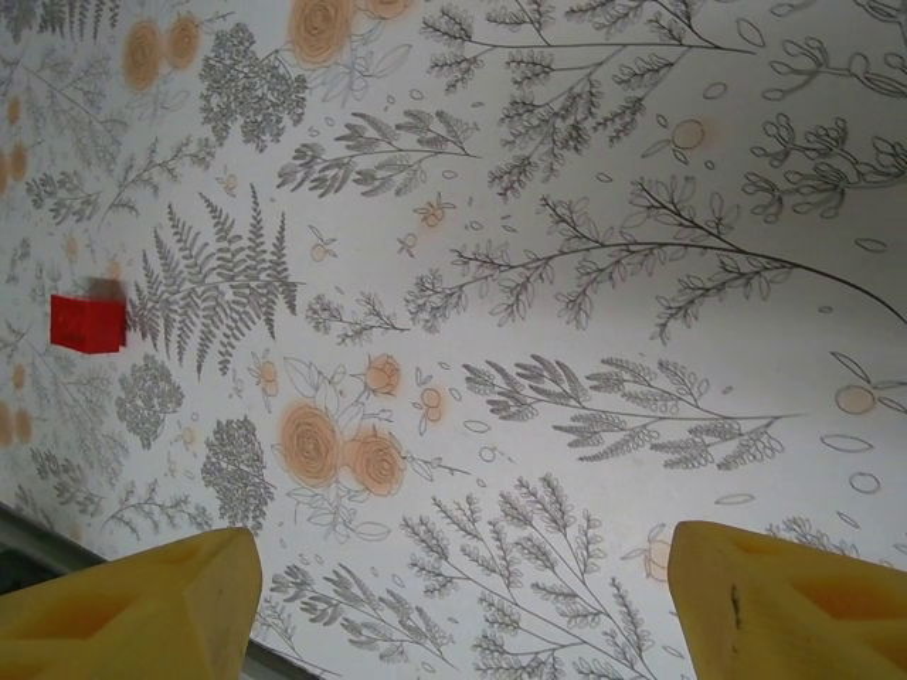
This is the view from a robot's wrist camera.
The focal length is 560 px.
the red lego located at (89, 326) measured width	0.032 m
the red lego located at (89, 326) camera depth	0.325 m
